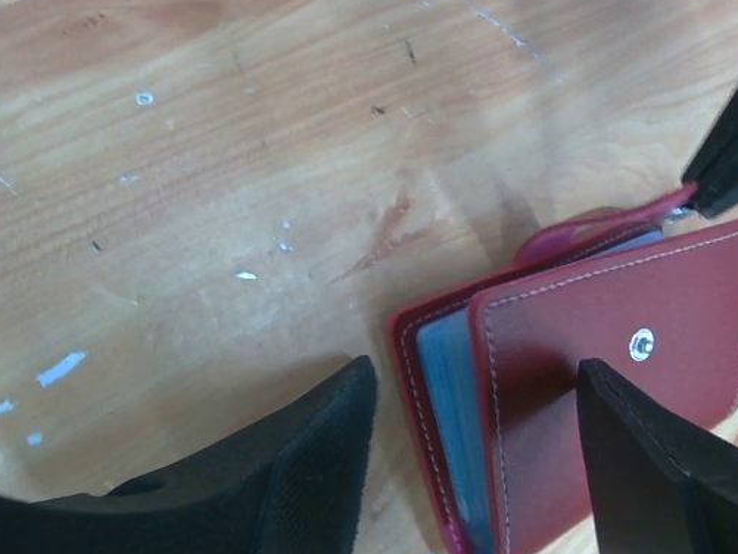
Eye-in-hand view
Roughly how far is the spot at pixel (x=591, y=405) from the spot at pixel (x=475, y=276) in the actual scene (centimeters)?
approximately 5.5 centimeters
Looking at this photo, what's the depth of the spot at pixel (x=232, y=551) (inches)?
approximately 2.8 inches
